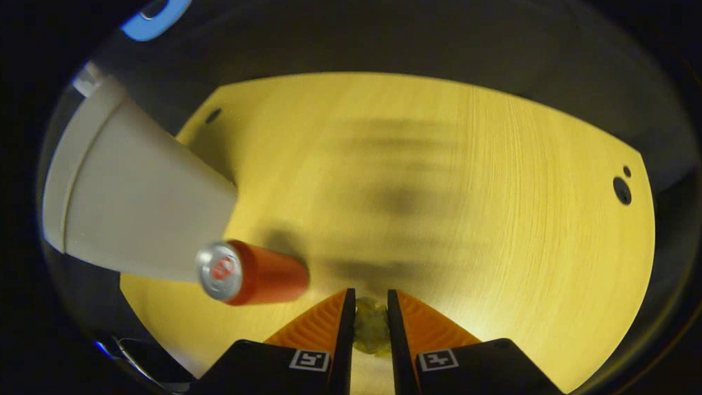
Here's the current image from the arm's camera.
Q: How much distance separates the camera from pixel (458, 342) in millimeters?
A: ~69 millimeters
Q: Is it the case that pixel (324, 178) is closer to the camera than pixel (519, 241)?
A: No
Q: please estimate depth for pixel (223, 103)
I need it in millimeters.
A: ~488 millimeters
Q: I want to know how far pixel (265, 200) is from the camera. I need it in millimeters.
A: ~353 millimeters
Q: Check the photo: how much farther is pixel (264, 62) than pixel (425, 339) in millimeters?
A: ~338 millimeters
Q: How far are pixel (324, 178) and pixel (264, 62) from each other in millimeters?
A: ~380 millimeters
